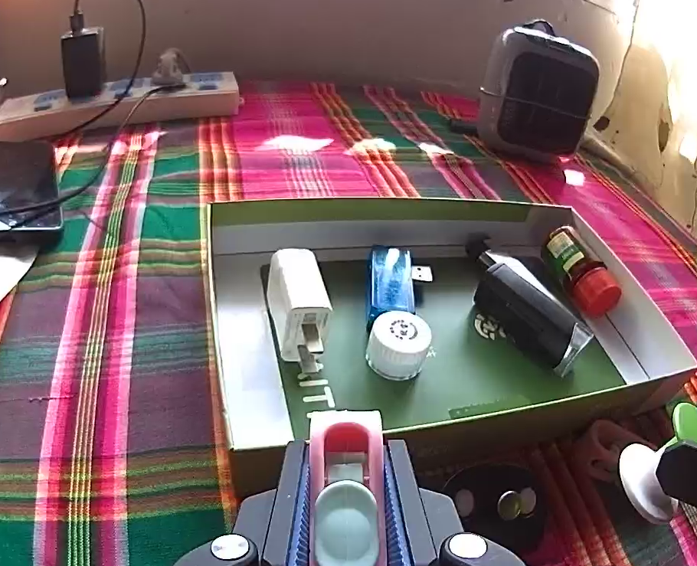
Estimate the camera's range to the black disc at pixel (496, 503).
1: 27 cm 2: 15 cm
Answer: 2
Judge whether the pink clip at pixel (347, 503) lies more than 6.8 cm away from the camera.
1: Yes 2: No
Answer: 1
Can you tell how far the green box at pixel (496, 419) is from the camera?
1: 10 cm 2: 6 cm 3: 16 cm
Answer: 3
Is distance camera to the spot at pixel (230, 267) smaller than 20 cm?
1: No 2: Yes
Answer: 1
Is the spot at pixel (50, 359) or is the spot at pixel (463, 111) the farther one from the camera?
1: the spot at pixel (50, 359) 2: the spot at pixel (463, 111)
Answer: 2
